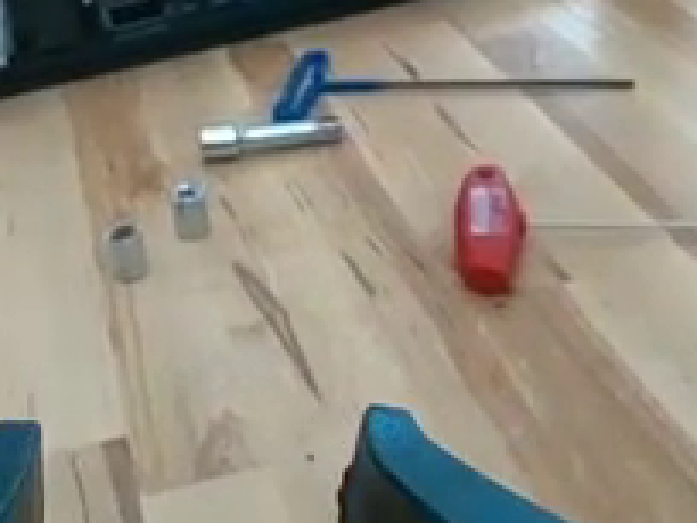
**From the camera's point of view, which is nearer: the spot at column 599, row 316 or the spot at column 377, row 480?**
spot at column 377, row 480

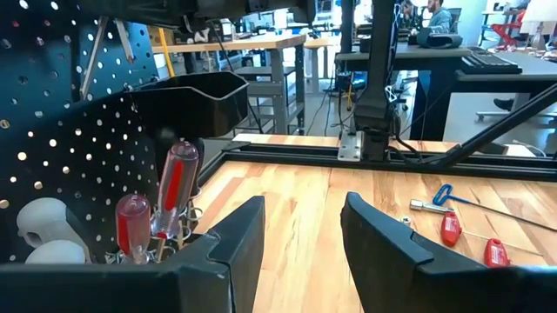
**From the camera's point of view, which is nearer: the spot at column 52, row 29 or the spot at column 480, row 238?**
spot at column 52, row 29

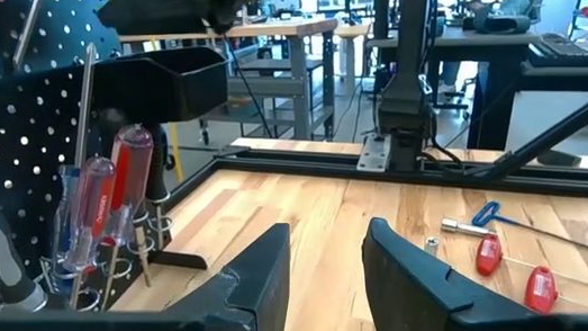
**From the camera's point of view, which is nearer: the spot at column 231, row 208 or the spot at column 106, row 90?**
spot at column 106, row 90

